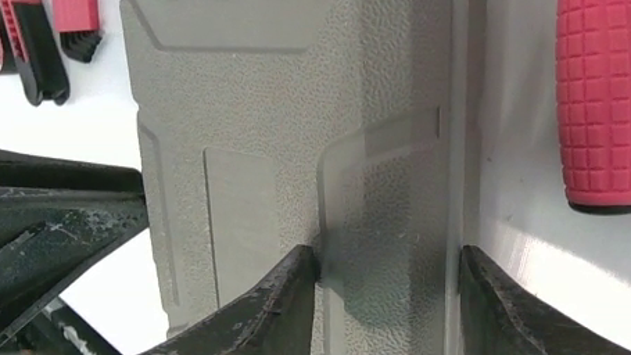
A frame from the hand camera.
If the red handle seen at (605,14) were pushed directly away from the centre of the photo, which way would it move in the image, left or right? right
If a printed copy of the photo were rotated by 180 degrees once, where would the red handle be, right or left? left
